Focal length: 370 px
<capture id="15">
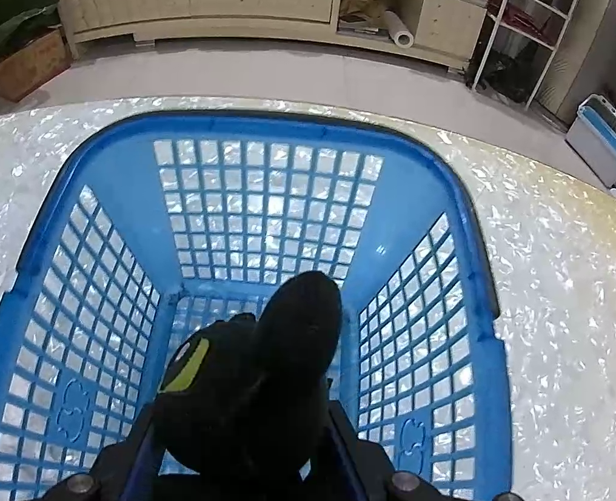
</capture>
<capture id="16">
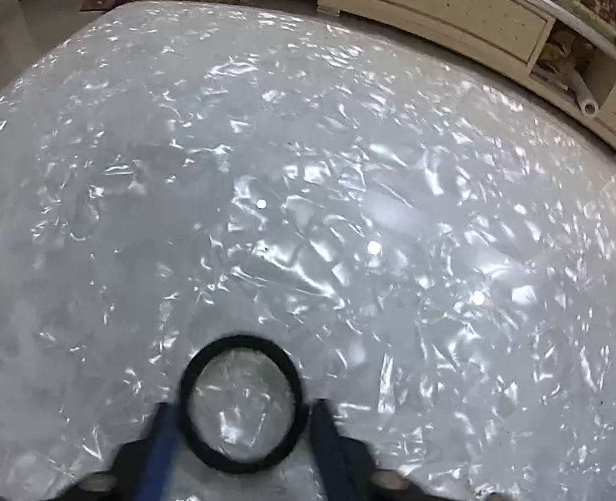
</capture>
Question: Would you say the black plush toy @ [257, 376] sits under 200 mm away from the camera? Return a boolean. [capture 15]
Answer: true

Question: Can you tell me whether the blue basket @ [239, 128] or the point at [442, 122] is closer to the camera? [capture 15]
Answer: the blue basket @ [239, 128]

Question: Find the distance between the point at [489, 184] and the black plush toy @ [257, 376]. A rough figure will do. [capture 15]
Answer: approx. 366 mm

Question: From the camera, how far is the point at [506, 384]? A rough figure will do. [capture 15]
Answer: approx. 107 mm

